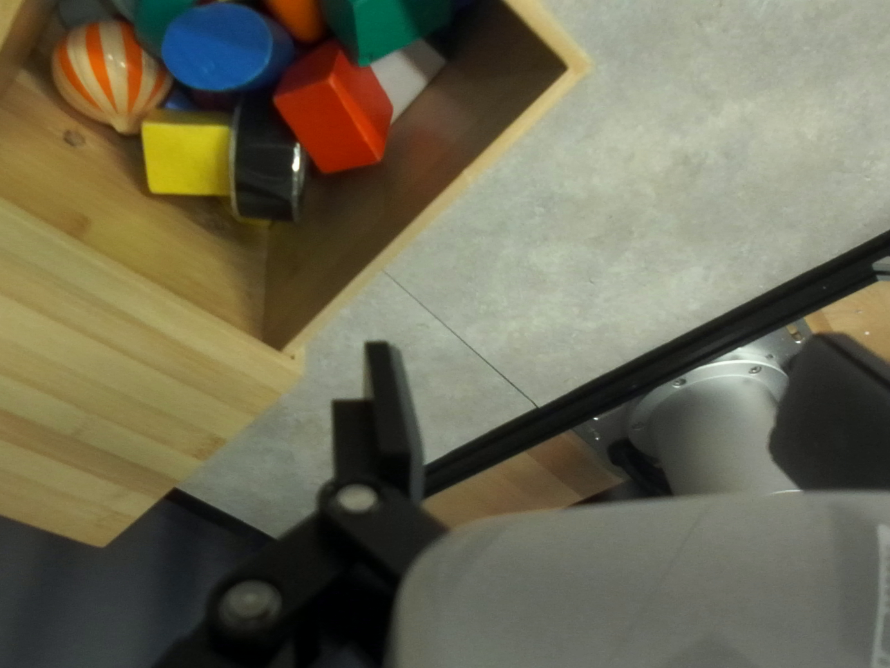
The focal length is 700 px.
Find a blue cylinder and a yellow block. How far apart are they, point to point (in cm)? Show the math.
Blue cylinder: pixel (227, 48), depth ≈ 26.8 cm
Yellow block: pixel (187, 152), depth ≈ 31.0 cm
Gap across the image ≈ 3.7 cm
Depth gap = 31.0 - 26.8 = 4.2 cm
Total distance = √(gap across the image² + depth gap²) = √(3.7² + 4.2²) = 5.6 cm
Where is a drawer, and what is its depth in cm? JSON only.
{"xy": [418, 147], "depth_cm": 28.6}
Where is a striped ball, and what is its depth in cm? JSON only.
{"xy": [111, 75], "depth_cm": 29.8}
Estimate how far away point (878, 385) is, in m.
0.123
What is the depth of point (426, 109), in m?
0.294
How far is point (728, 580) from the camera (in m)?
0.072
